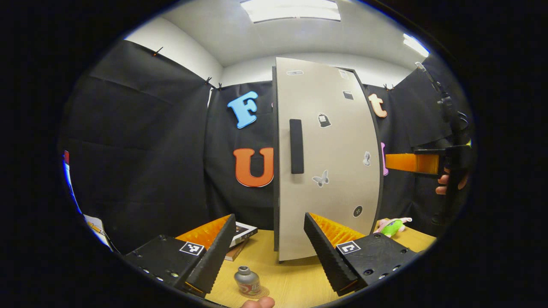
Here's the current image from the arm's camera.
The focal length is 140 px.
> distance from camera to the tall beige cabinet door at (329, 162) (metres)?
roughly 0.372 metres
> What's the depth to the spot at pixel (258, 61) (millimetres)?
roughly 1720 millimetres
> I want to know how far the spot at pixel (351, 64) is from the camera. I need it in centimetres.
roughly 114.1 centimetres
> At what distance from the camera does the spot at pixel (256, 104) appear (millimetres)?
roughly 1041 millimetres
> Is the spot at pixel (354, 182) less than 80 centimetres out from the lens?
yes
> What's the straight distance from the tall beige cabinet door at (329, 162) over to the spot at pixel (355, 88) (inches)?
roughly 14.1 inches
